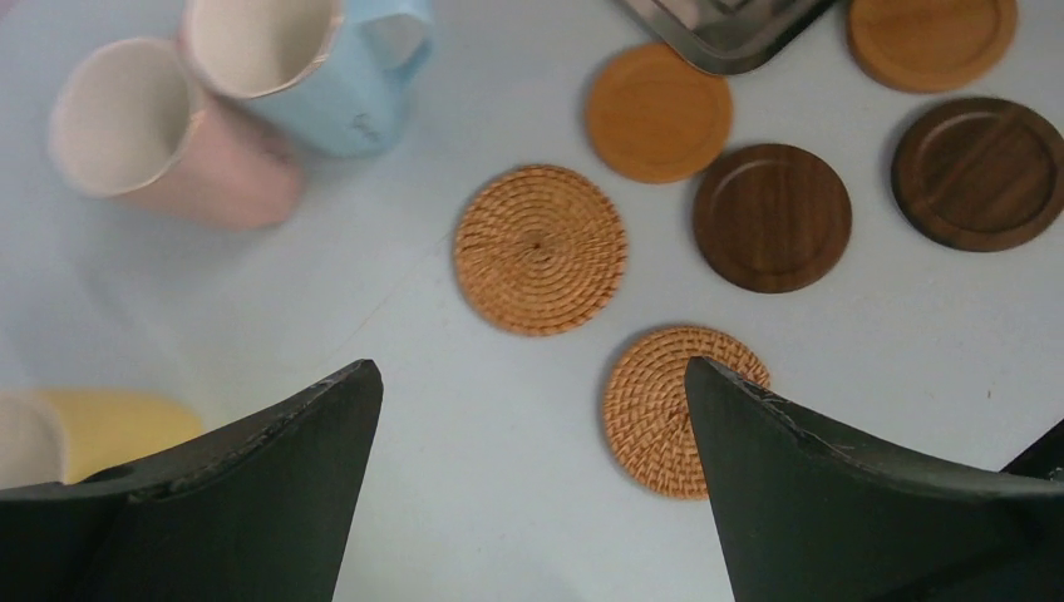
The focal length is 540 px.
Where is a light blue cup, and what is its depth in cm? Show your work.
Pixel: (290, 55)
Edge pixels: (201, 78), (410, 78)
Span in the image = 410 - 201 = 209 px
Real span ≈ 11.0 cm
Depth = focal length * real span / span in the image = 540 * 11.0 / 209 = 28.4 cm
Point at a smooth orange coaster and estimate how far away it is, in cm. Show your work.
Pixel: (659, 105)
Edge pixels: (595, 81), (719, 153)
Span in the image = sqrt((719 - 595)^2 + (153 - 81)^2) = 143 px
Real span ≈ 9.1 cm
Depth = focal length * real span / span in the image = 540 * 9.1 / 143 = 34.4 cm
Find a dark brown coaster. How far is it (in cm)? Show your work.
Pixel: (773, 218)
Edge pixels: (694, 218), (851, 218)
Span in the image = 851 - 694 = 157 px
Real span ≈ 8.8 cm
Depth = focal length * real span / span in the image = 540 * 8.8 / 157 = 30.3 cm
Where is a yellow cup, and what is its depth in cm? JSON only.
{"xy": [90, 427], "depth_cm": 27.5}
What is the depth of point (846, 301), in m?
0.310
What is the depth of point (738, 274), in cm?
31.7
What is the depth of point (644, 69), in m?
0.341
